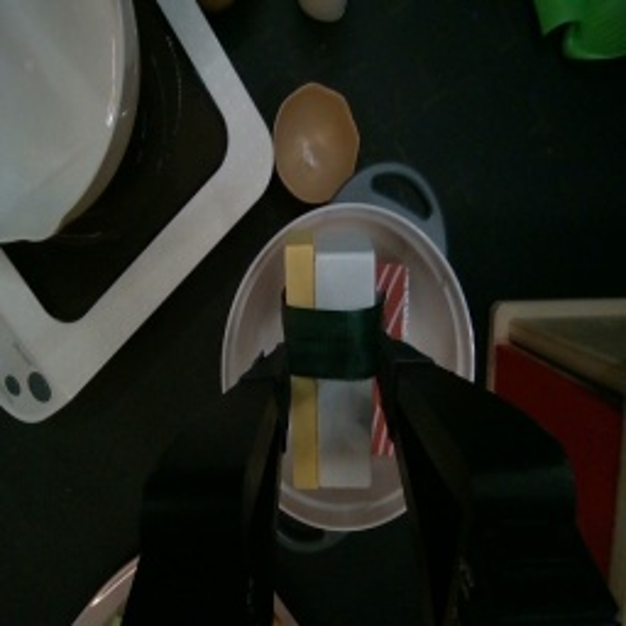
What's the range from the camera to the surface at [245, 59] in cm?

Approximately 25.4 cm.

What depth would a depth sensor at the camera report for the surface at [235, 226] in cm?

Roughly 26.5 cm.

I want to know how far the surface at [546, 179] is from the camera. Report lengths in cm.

27.5 cm from the camera.

